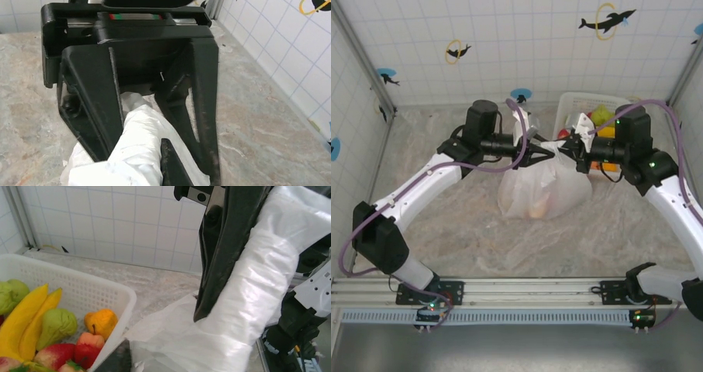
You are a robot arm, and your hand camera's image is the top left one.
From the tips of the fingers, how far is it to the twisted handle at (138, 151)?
16 millimeters
